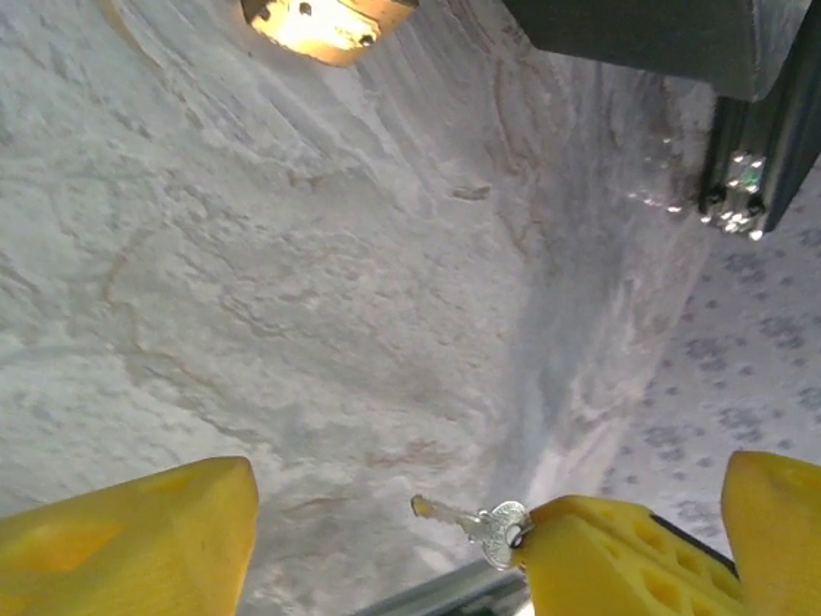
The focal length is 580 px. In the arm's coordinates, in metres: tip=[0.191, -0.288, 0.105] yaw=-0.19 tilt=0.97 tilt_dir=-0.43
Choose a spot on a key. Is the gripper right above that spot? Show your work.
Key: pixel (478, 521)
Spot straight below the gripper: (172, 284)
Gap right in the picture ≈ 0.017 m
Gap up in the picture ≈ -0.052 m
Picture right, in the arm's axes = (cos(yaw), sin(yaw)) = (cos(-0.19), sin(-0.19)) = (0.982, -0.189)
Picture up, in the arm's axes = (-sin(yaw), cos(yaw)) = (0.189, 0.982)
Move = gap right · picture right + gap up · picture up = 0.017 · (0.982, -0.189) + (-0.052) · (0.189, 0.982) = (0.007, -0.054) m
Target = tip + move = (0.191, -0.288) + (0.007, -0.054) = (0.198, -0.342) m
Distance to move = √(0.007² + (-0.054)²) = 0.054 m
Lined up (within 0.02 m)? 0.054 ≥ 0.02, so no
